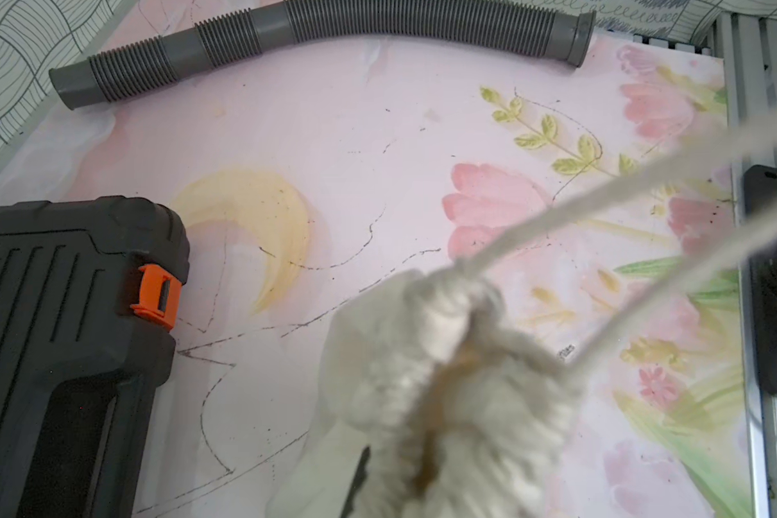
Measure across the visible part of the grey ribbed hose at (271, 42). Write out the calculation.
True size ≈ 52.5 cm
Edges: (88, 58), (594, 16)
Size in pixels = √((594 − 88)² + (58 − 16)²) = 508 px
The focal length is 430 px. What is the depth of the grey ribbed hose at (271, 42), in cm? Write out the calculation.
Depth = focal length × true size ÷ size in pixels = 430 × 52.5 ÷ 508 = 44.4 cm
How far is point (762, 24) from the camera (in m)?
0.507
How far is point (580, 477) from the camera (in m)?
0.310
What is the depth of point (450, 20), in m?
0.482
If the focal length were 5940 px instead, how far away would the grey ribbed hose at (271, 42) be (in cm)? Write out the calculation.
Depth = focal length × true size ÷ size in pixels = 5940 × 52.5 ÷ 508 = 613.9 cm
